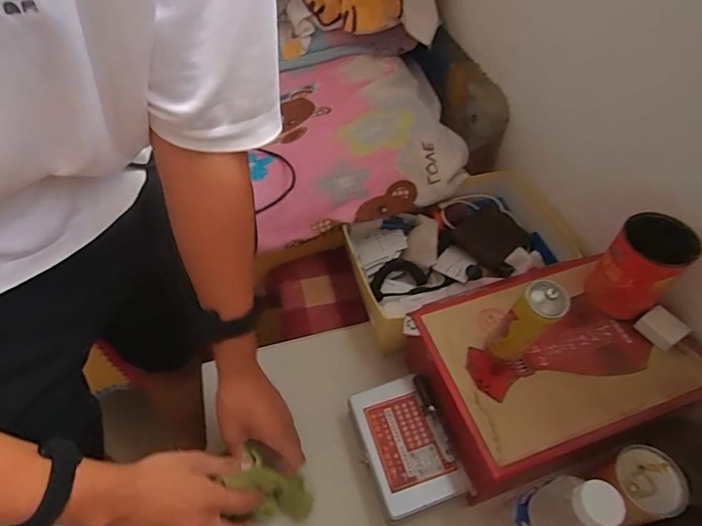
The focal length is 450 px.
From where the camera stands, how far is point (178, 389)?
32.69 inches

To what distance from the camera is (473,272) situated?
653mm

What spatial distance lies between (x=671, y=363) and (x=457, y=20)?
0.685 metres

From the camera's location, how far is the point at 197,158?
35.6cm

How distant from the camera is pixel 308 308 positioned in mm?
711

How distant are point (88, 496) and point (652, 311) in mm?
606

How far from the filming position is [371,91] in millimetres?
791

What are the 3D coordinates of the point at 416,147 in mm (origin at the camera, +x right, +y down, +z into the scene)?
(102, -181, 701)

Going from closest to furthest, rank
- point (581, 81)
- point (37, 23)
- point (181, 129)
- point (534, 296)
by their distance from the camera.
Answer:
point (37, 23) < point (181, 129) < point (534, 296) < point (581, 81)

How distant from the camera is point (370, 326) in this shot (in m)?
0.677

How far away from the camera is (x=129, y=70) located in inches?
11.01

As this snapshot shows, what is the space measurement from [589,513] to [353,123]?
0.616m

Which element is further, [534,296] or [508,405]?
[508,405]

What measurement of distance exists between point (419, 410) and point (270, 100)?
15.53 inches

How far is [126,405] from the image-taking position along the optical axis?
0.974 m

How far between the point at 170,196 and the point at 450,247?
450 millimetres

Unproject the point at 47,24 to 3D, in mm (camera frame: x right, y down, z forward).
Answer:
(-146, -114, 215)

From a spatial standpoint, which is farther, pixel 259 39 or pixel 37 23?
pixel 259 39

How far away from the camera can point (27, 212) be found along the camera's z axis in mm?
394

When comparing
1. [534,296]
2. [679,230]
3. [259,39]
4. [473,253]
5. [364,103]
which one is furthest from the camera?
[364,103]

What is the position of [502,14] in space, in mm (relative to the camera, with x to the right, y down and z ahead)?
(244, -399, 720)

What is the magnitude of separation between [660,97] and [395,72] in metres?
0.541

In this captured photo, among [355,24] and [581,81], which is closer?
[581,81]
